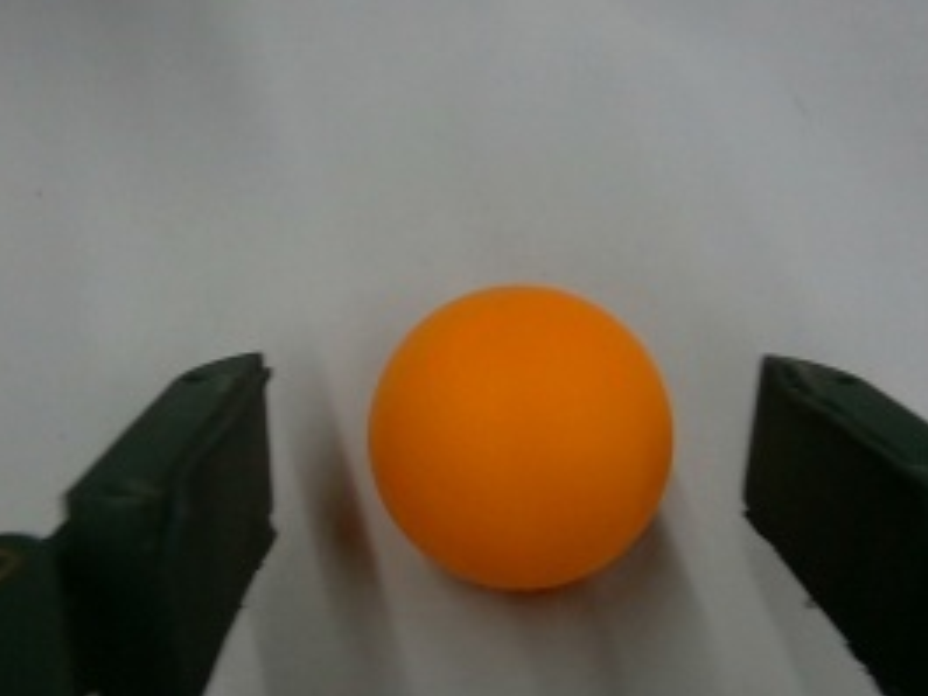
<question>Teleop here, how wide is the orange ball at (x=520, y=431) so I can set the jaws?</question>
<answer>3.7 cm</answer>
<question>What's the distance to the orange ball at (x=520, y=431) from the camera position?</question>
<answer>8.6 cm</answer>
